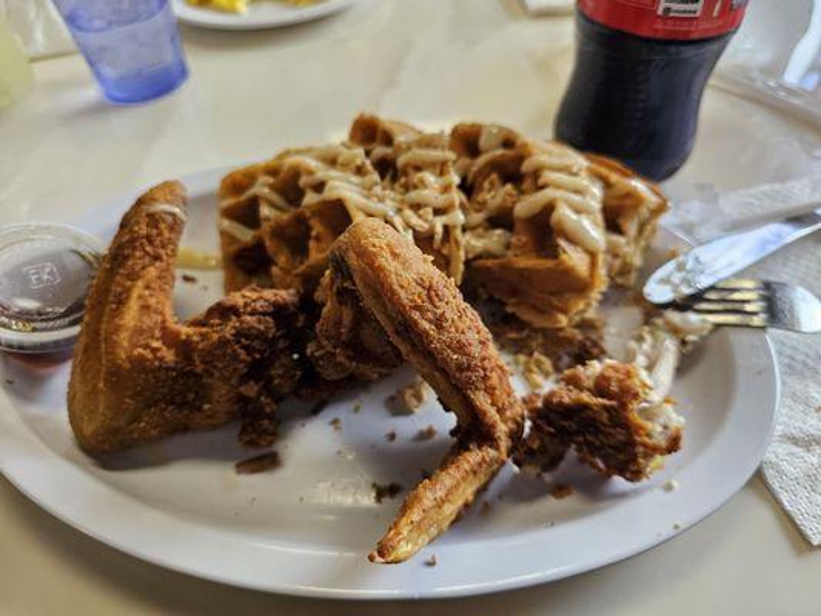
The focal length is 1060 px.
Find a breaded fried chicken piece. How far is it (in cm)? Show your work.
Position in the image: (441, 364)
Endpoints: (382, 222), (465, 505)
Size in pixels = sqrt((465 - 382)^2 + (505 - 222)^2) = 295 px
Physical size ≈ 9.0 cm
Depth = focal length * physical size / size in pixels = 1060 * 9.0 / 295 = 32.3 cm
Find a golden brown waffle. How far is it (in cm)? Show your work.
Position in the image: (449, 213)
Endpoints: (221, 200), (652, 225)
Size in pixels = sqrt((652 - 221)^2 + (225 - 200)^2) = 432 px
Physical size ≈ 16.0 cm
Depth = focal length * physical size / size in pixels = 1060 * 16.0 / 432 = 39.3 cm
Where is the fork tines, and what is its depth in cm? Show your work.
Position in the image: (757, 305)
Endpoints: (676, 301), (820, 310)
Size in pixels = sqrt((820 - 676)^2 + (310 - 301)^2) = 144 px
Physical size ≈ 5.2 cm
Depth = focal length * physical size / size in pixels = 1060 * 5.2 / 144 = 38.3 cm
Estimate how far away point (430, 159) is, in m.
0.397
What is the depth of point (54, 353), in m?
0.369
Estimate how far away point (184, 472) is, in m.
0.343
